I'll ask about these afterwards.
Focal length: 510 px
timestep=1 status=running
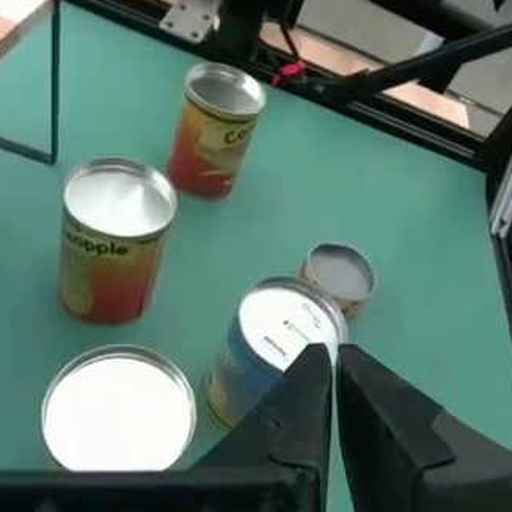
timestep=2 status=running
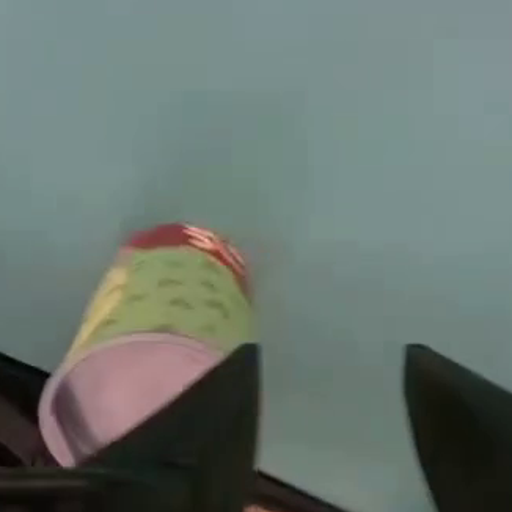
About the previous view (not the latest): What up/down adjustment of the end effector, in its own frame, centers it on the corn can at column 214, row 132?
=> Up: 1.0 in
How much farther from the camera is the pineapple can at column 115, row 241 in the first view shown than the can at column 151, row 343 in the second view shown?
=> 5.9 in
